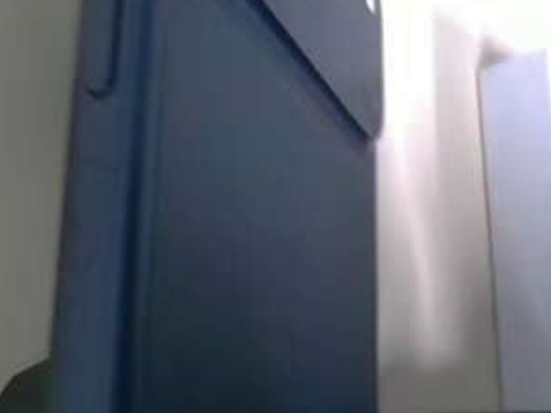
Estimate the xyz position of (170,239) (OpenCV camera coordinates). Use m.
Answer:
(-0.010, 0.003, 0.072)

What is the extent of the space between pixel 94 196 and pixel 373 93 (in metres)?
0.08

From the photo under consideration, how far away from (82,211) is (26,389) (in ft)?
0.08

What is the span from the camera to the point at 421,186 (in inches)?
6.93

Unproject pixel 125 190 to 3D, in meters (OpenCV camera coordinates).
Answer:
(-0.013, -0.001, 0.068)

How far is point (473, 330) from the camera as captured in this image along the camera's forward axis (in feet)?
0.59

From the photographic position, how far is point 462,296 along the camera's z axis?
180mm

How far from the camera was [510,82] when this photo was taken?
0.656ft

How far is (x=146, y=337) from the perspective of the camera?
0.07m

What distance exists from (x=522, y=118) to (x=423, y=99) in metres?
0.03

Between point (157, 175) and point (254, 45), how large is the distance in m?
0.03

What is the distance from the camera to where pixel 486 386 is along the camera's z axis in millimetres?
179

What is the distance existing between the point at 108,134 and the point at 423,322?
0.11 m

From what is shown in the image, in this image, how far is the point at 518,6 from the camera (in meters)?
0.23

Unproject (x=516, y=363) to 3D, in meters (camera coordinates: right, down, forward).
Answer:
(0.063, 0.041, 0.183)

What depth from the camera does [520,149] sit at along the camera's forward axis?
0.20 m

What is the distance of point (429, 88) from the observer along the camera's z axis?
0.19 m
